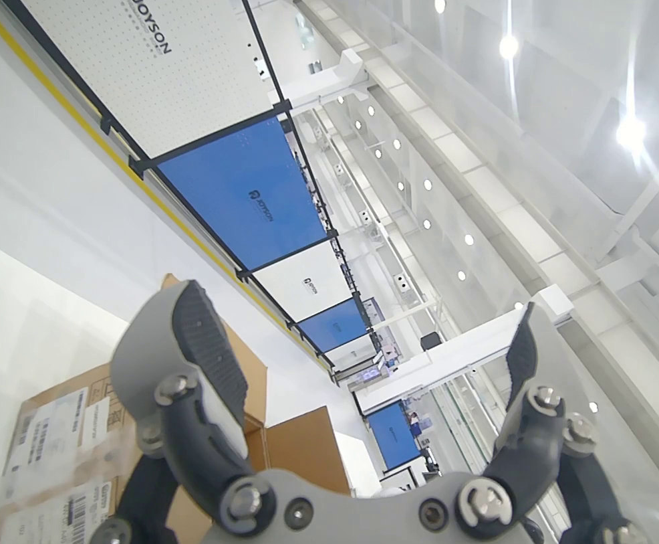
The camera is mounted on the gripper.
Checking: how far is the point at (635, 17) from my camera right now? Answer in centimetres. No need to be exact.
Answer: The depth is 302 cm.
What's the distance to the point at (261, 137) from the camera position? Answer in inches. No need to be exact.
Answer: 97 in.
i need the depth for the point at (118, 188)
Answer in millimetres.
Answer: Somewhere near 2052 mm.
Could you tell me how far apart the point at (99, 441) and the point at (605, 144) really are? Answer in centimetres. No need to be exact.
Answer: 577 cm
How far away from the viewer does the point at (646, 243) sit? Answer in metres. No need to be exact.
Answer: Around 3.85 m.
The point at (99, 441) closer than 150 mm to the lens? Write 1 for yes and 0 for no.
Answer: 0
